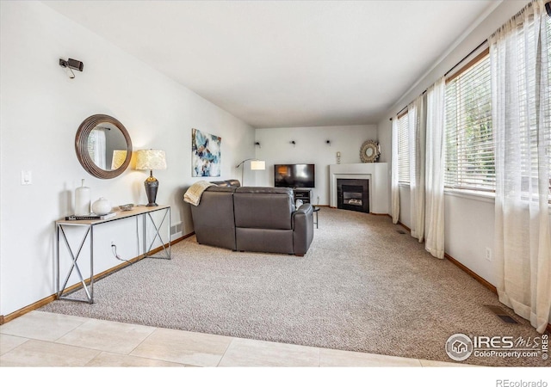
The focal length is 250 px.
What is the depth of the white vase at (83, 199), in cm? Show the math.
Edges: (83, 178), (81, 216)
True span ≈ 35.1 cm
Apparent span = √((83 - 81)² + (216 - 178)²) = 38 px
Distance from the camera = focal length · true span / apparent span = 250 · 35.1 / 38 = 230.9 cm
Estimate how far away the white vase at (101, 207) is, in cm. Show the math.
Edges: (91, 206), (111, 206)
True span ≈ 19.0 cm
Apparent span = 111 - 91 = 20 px
Distance from the camera = focal length · true span / apparent span = 250 · 19.0 / 20 = 237.5 cm
